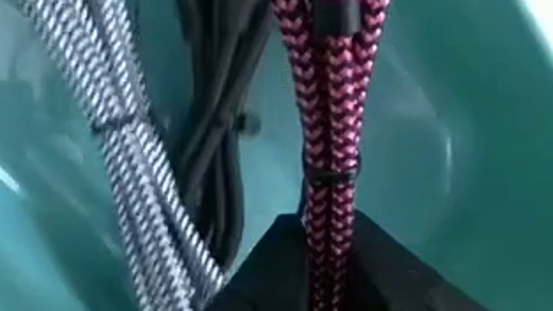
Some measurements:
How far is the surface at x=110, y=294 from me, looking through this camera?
about 17.5 cm

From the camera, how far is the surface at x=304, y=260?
about 8.4 cm

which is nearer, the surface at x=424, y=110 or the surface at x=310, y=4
the surface at x=310, y=4

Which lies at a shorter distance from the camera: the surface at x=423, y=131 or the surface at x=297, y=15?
the surface at x=297, y=15

